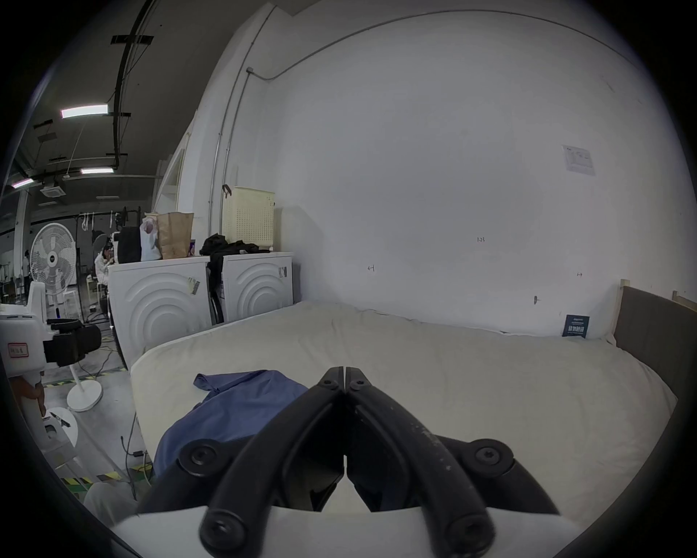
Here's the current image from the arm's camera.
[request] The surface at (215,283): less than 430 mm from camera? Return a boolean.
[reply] False
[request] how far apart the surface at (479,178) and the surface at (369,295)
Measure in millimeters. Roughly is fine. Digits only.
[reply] 945
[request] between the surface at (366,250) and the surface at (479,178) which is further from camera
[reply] surface at (366,250)
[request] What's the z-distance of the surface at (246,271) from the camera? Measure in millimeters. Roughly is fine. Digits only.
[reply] 1145
